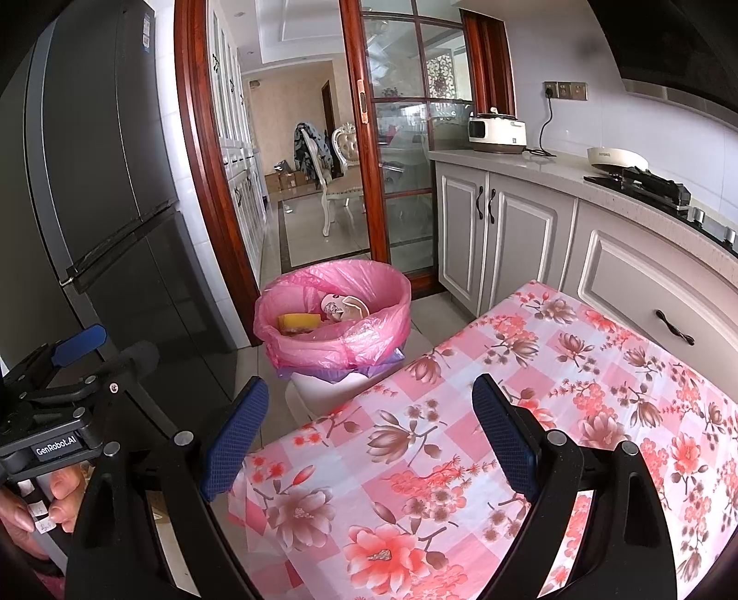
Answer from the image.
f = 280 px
Which one is farther, camera-wise: the point at column 281, row 185 or the point at column 457, row 104?
The point at column 281, row 185.
What's the depth of the point at column 333, row 290 in this frame?
About 0.54 m.
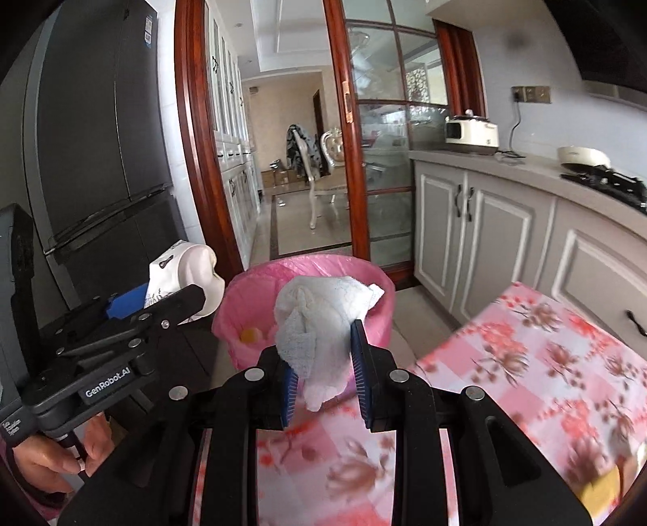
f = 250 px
Which one is farther, camera-wise: the point at column 472, row 85 or the point at column 313, row 249?
The point at column 313, row 249.
What's the depth of the point at column 385, row 384 in this frame?
About 0.07 m.
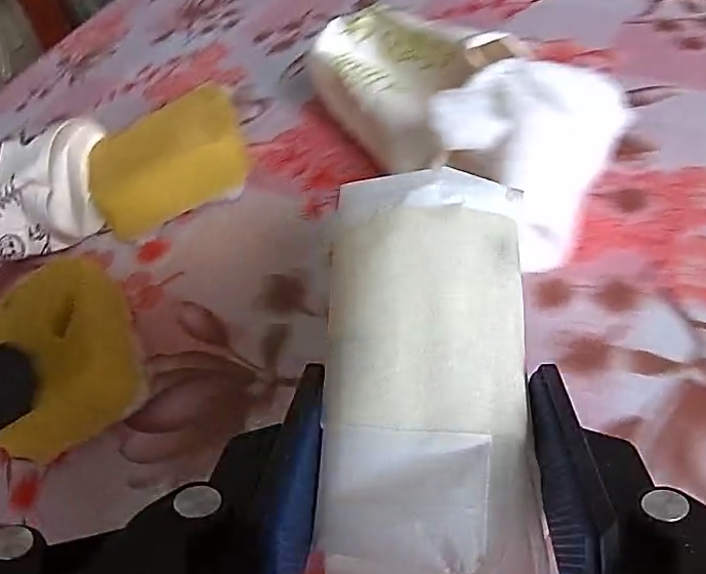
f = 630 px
Which one is farther, camera-wise: the point at column 572, row 325 or the point at column 363, row 429?
The point at column 572, row 325.
What's the depth of the point at column 450, row 568 in this frame?
About 0.10 m.
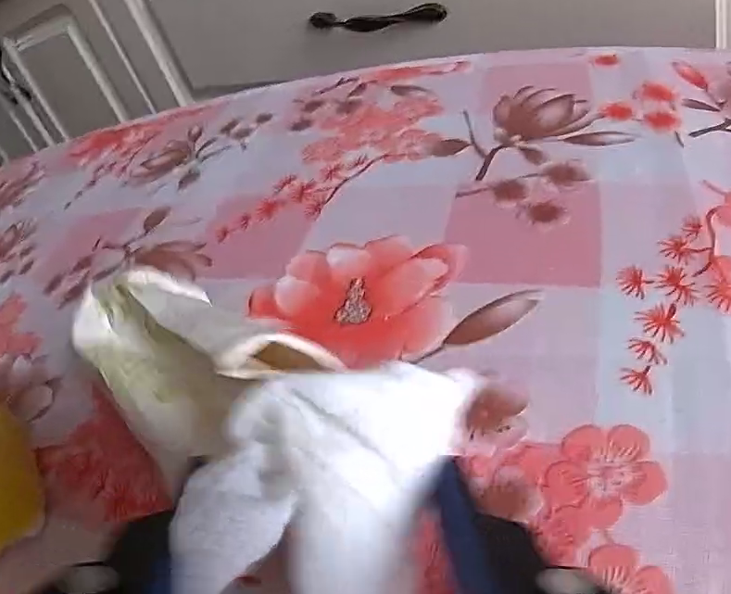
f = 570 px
Which one is farther, camera-wise: the point at column 384, row 549 or the point at column 462, row 244?
The point at column 462, row 244.
What's the depth of the point at column 353, row 328 in this frame?
About 0.18 m.
